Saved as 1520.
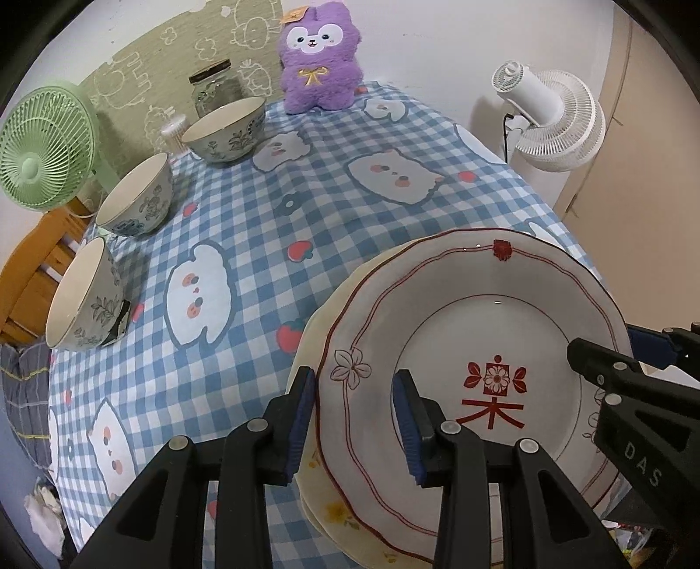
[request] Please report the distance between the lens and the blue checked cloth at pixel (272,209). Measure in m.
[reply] ~0.251 m
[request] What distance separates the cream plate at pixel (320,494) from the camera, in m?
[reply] ~0.099 m
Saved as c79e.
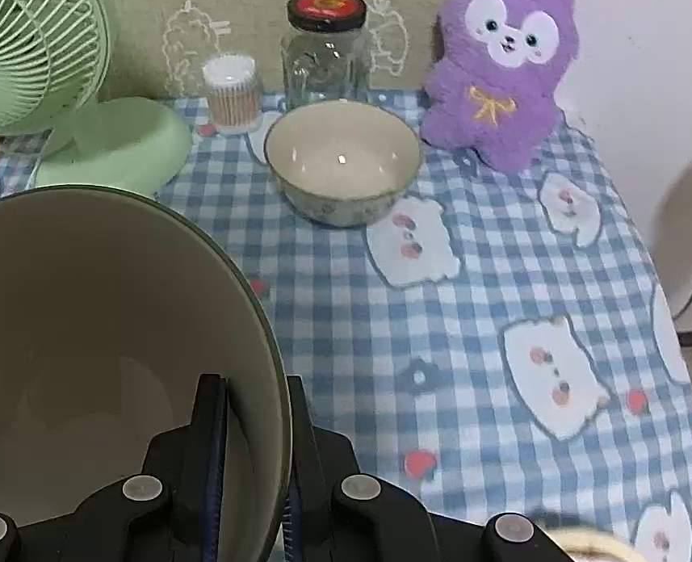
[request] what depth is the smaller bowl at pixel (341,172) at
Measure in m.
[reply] ~0.434 m
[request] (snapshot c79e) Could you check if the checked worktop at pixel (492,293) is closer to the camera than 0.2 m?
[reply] no
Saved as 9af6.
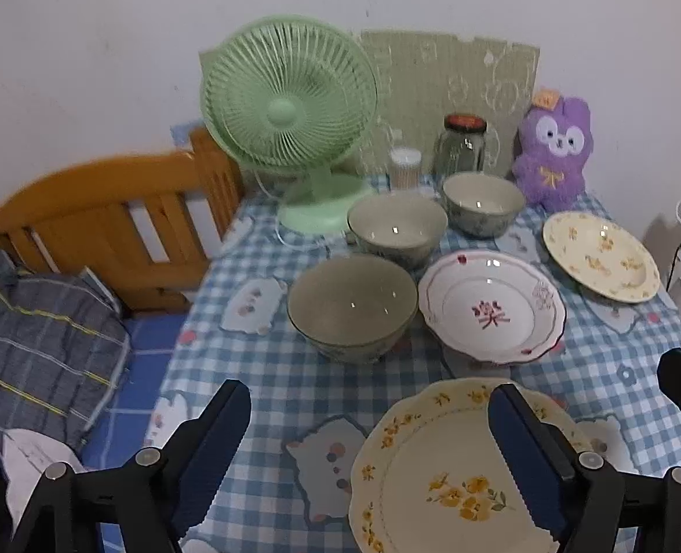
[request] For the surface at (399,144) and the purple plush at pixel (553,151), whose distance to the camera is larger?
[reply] the surface at (399,144)
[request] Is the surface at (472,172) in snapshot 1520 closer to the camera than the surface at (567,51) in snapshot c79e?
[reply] yes
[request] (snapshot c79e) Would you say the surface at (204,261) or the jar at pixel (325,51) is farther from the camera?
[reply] the jar at pixel (325,51)
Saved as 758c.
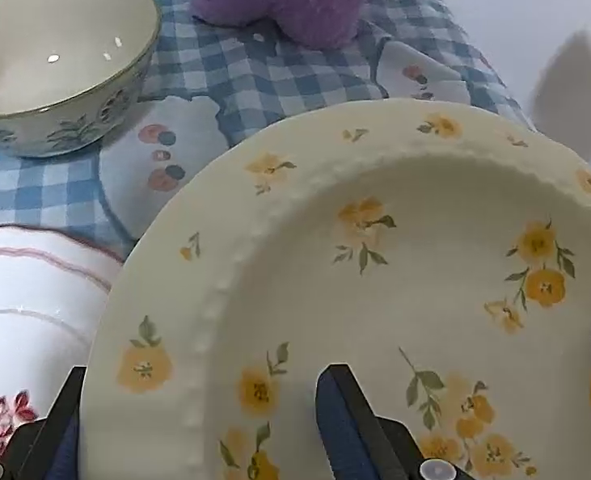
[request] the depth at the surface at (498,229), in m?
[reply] ~0.161 m
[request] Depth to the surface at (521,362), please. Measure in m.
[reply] ~0.147 m
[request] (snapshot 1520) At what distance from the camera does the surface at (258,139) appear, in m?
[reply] ~0.301 m
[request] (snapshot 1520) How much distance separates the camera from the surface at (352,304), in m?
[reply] ~0.132 m
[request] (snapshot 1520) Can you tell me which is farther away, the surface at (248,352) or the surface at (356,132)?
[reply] the surface at (356,132)
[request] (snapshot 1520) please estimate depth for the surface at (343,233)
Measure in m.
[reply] ~0.222 m
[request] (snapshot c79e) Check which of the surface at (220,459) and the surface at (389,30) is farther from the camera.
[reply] the surface at (389,30)
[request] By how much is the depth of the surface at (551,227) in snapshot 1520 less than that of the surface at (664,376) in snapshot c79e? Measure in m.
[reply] 0.156 m
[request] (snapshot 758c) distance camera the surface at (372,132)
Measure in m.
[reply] ~0.152 m
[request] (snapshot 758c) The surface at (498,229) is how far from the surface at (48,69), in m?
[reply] ~0.245 m
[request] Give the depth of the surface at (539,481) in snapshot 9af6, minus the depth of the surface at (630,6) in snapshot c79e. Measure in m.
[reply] -0.383 m
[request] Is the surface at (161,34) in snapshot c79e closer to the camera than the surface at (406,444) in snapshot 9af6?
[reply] no
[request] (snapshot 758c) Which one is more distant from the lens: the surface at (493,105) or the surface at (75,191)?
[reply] the surface at (493,105)
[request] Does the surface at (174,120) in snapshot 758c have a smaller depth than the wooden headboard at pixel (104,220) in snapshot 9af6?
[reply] yes
